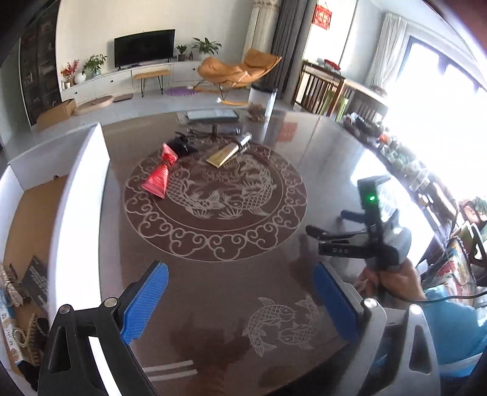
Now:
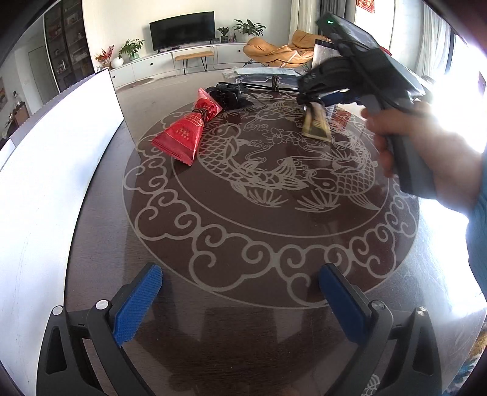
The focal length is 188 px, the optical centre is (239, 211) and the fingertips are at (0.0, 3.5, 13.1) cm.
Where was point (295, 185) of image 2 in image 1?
[218, 206]
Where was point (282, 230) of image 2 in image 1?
[210, 228]
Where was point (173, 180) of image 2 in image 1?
[155, 206]
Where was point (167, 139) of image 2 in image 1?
[150, 184]
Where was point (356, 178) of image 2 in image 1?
[256, 198]
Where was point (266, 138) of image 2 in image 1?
[204, 178]
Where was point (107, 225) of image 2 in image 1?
[122, 232]
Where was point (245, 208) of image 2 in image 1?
[193, 219]
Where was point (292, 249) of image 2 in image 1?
[215, 236]
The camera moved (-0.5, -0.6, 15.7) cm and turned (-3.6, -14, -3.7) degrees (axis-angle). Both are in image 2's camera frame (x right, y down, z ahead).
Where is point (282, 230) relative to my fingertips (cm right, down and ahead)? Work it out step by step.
Same point in image 1: (210, 228)
Lens distortion: small
With the camera's turn undone = (210, 228) rotated by (3.6, 14, 3.7) degrees = (256, 216)
Disparity in x = 256 - 282 = -26 px
Pixels from centre = 256 - 239 = 17 px
Depth = (focal length * move right - pixels from centre * move ahead) / disparity = (188 * (-0.5) - 17 * 15.7) / (-26) = (-94 - 266.9) / (-26) = -360.9 / (-26) = 13.9 cm
Right of the camera = (x - centre x) * depth / focal length = (282 - 239) * 13.9 / 188 = 3.2 cm
Down from the camera = (y - centre y) * depth / focal length = (230 - 211) * 13.9 / 188 = 1.4 cm
From the fingertips = (right, down, depth) - fingertips = (3.2, 1.4, 13.9) - (0.0, 3.5, 13.1) = (3.2, -2.1, 0.8) cm
Between the fingers? maybe
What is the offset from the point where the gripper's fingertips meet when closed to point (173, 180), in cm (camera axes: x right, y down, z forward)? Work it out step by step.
Same point in image 1: (155, 206)
Lens distortion: too large to triangulate
Depth by eye: about 15.9 cm
Right of the camera: about -5.9 cm
Down from the camera: about -2.7 cm
From the fingertips = (right, down, depth) - fingertips = (-5.9, -2.7, 15.9) - (0.0, 3.5, 13.1) = (-5.9, -6.2, 2.8) cm
Between the fingers? no
